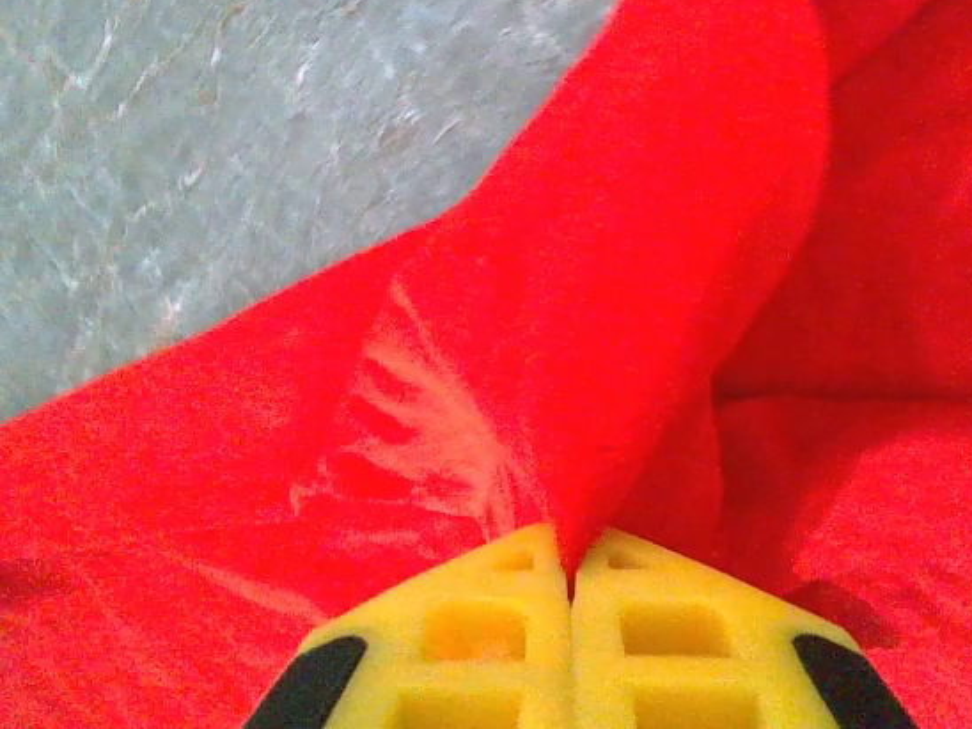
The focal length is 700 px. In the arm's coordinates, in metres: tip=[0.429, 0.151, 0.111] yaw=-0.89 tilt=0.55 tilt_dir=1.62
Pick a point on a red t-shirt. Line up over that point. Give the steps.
Red t-shirt: at (674, 233)
Spot straight below the gripper: (720, 409)
Gap right in the image ~ -0.007 m
Gap up in the image ~ 0.040 m
Image right, in the arm's axes = (cos(yaw), sin(yaw)) = (cos(-0.89), sin(-0.89)) = (0.629, -0.777)
Image up, in the arm's axes = (-sin(yaw), cos(yaw)) = (0.777, 0.629)
Move = gap right * image right + gap up * image up = -0.007 * (0.629, -0.777) + 0.040 * (0.777, 0.629) = (0.027, 0.031) m
Goal = tip + move = (0.429, 0.151) + (0.027, 0.031) = (0.456, 0.182) m
Distance to move = sqrt(0.027**2 + 0.031**2) = 0.041 m
Lined up before the move (within 0.02 m)? 0.041 >= 0.02, so no
